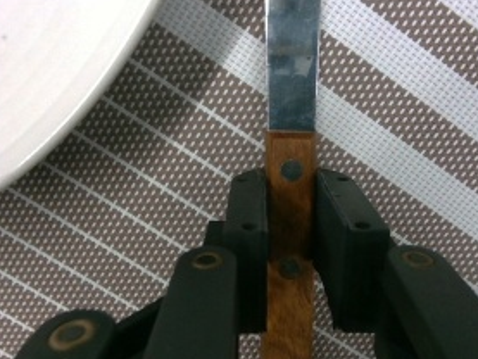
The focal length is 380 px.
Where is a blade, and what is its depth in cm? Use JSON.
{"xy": [295, 73], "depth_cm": 10.7}
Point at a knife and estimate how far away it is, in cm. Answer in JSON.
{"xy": [295, 351], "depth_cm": 9.8}
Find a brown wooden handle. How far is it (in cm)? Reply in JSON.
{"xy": [290, 145], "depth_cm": 9.4}
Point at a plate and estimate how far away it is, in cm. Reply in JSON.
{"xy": [16, 40], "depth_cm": 9.6}
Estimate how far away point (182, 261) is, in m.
0.067
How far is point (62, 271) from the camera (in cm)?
12.3
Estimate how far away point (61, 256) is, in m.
0.122
